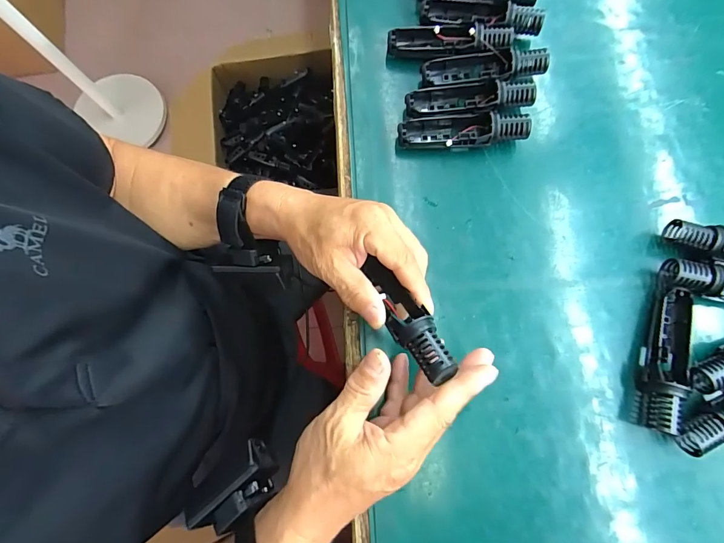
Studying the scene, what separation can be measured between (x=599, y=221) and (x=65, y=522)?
455 mm

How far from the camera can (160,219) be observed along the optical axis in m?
0.342

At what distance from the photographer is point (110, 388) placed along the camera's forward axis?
24.1 cm

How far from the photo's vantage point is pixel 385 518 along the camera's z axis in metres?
0.306

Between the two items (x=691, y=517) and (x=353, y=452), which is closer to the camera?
(x=353, y=452)

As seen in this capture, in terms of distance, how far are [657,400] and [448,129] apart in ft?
0.964

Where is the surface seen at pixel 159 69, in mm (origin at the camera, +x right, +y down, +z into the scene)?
(-874, -871, 1647)

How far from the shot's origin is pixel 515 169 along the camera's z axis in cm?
37.7

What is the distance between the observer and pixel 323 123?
3.054 ft

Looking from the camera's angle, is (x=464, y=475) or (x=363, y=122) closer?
(x=464, y=475)

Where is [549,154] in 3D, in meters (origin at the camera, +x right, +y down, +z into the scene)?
(0.186, -0.116, 0.378)

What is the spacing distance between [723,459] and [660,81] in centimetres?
36.2

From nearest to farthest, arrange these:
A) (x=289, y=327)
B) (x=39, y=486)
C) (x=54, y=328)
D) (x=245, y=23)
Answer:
1. (x=39, y=486)
2. (x=54, y=328)
3. (x=289, y=327)
4. (x=245, y=23)

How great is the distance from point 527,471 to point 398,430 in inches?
5.89

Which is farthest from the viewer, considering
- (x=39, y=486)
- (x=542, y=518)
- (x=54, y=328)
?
(x=542, y=518)

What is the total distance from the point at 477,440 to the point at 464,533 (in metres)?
0.071

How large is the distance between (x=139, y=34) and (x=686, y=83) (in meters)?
1.889

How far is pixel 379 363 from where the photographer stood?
10.19 inches

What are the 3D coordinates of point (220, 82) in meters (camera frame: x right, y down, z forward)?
(-0.356, -0.479, 0.966)

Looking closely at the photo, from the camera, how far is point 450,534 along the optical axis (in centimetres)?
30.5

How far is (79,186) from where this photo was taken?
266 mm

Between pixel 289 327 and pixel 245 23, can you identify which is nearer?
pixel 289 327

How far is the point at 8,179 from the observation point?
0.711ft
